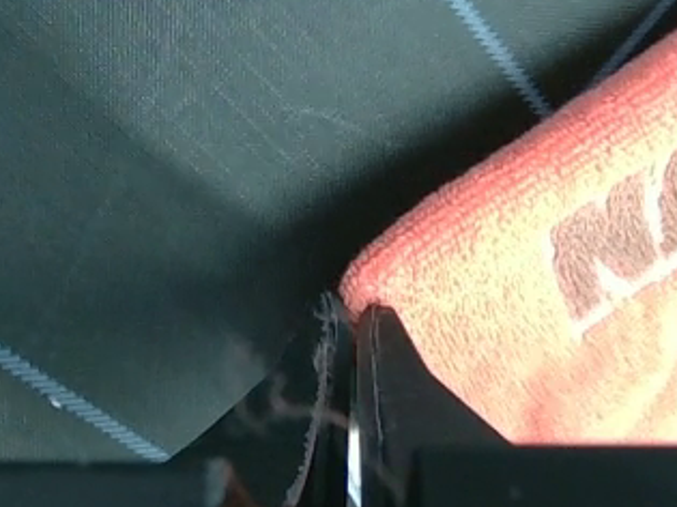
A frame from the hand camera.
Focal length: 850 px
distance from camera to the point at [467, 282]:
0.159 m
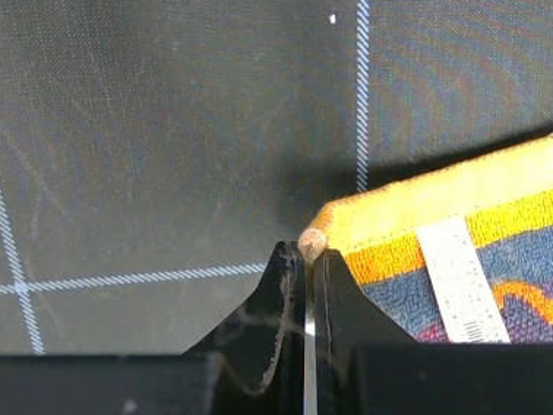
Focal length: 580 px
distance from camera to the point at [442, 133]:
0.165 m
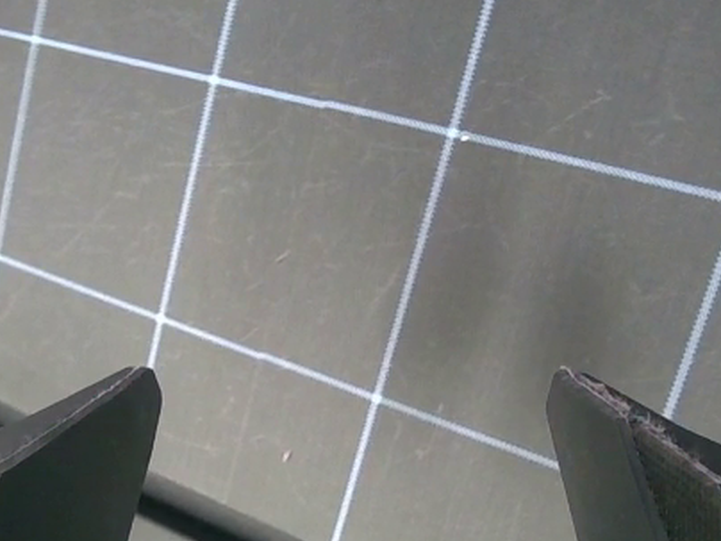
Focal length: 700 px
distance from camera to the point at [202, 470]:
0.311 m
